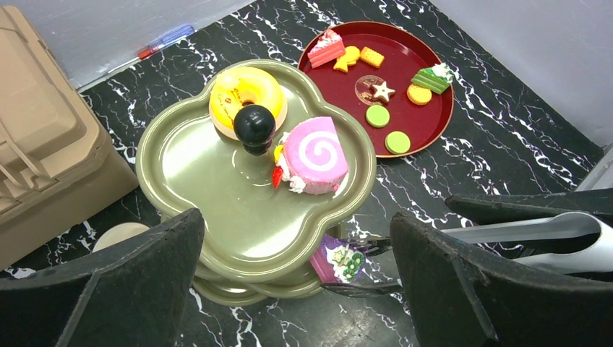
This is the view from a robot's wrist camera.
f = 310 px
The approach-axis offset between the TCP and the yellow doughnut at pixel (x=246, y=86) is 15 centimeters.
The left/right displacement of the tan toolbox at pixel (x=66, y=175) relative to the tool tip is 25 centimeters to the left.
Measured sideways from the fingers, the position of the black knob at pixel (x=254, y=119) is 3 centimeters to the left.
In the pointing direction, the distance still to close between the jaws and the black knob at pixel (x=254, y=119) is 8 centimeters.
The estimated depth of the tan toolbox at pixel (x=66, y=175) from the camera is 33 centimeters.
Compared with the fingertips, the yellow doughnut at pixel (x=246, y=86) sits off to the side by 5 centimeters to the left.
